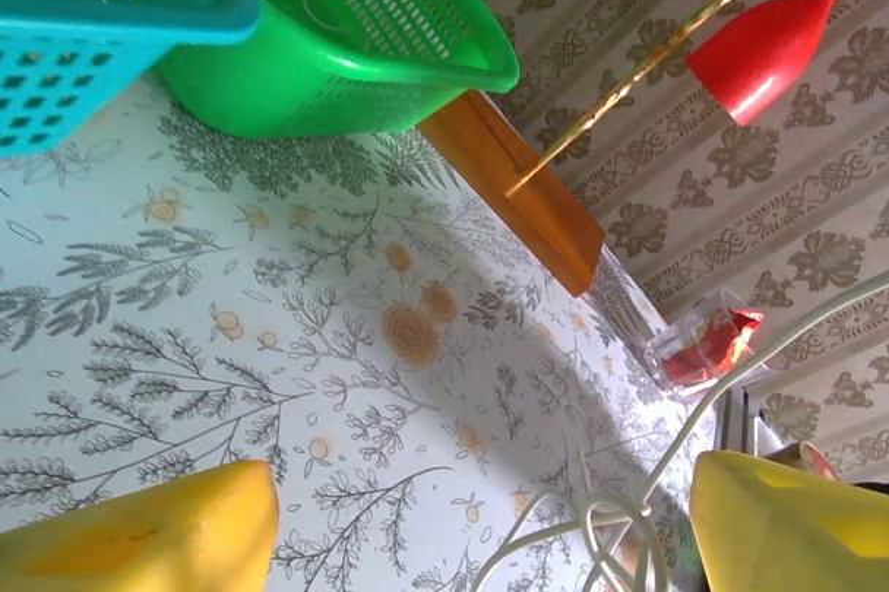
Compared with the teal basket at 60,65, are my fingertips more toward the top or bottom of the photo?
Bottom
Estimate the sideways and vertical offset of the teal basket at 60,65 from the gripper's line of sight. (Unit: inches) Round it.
5 inches to the left, 2 inches up
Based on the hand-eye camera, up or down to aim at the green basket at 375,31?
Up
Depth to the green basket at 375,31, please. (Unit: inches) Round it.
Roughly 18 inches
